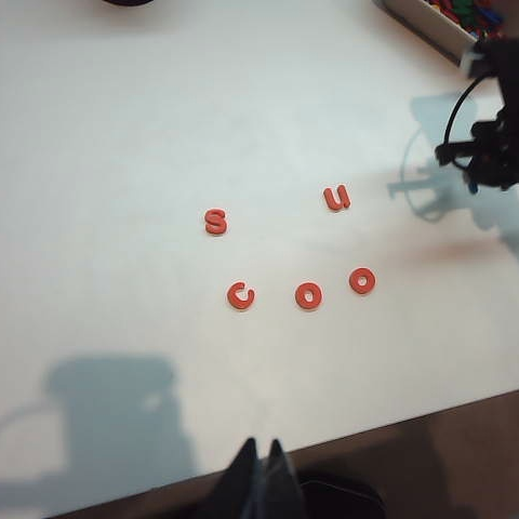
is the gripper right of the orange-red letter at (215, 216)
yes
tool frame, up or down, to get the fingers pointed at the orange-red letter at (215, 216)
down
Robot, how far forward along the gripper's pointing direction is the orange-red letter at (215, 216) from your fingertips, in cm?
35.5
